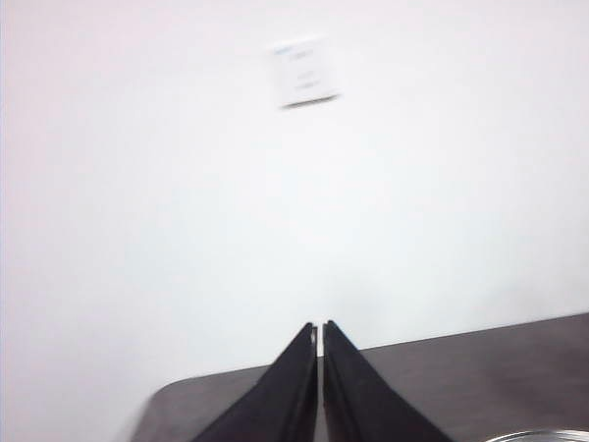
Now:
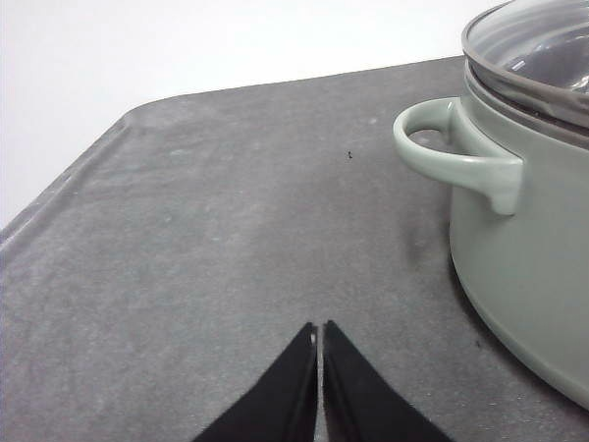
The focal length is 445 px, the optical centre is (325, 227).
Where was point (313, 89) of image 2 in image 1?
hidden
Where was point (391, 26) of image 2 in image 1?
[366, 322]
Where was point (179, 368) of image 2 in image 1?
out of view
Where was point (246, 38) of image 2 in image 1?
[251, 335]
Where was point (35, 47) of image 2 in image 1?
[71, 351]
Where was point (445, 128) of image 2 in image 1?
out of view
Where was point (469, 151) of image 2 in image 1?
out of view
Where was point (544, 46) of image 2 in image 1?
out of view
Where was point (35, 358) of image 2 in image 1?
out of view
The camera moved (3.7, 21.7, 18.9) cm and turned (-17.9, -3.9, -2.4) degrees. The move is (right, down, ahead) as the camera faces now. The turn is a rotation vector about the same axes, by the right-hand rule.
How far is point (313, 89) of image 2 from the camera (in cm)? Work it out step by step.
Same point in image 1: hidden, so can't triangulate
Depth by eye ≈ 67.7 cm
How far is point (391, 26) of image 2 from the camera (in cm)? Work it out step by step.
Same point in image 1: (366, 322)
Lens distortion: small
Without the rotation = (366, 322) rotated by (17.9, 3.9, 2.4) degrees = (395, 184)
Parallax in y = 184 - 26 = 158 px
Pixels from centre = 184 - 227 = -43 px
Depth = (focal length × move down - pixels from centre × move ahead) / parallax = (445 × 21.7 - (-43) × 18.9) / 158 = (9656.5 - (-812.7)) / 158 = 10469.2 / 158 = 66.3 cm
